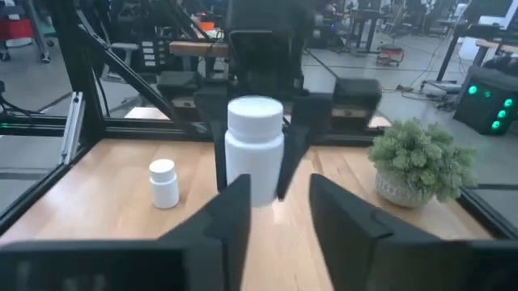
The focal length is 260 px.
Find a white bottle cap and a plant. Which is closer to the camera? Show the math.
White bottle cap: at (256, 111), depth ≈ 16.3 cm
Plant: at (414, 153), depth ≈ 38.4 cm
Comparison: 16.3 < 38.4
Closer: white bottle cap
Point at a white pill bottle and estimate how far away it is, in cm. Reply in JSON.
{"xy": [254, 137], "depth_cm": 16.2}
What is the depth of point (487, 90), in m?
2.854
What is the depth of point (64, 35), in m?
0.482
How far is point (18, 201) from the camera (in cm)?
40.2
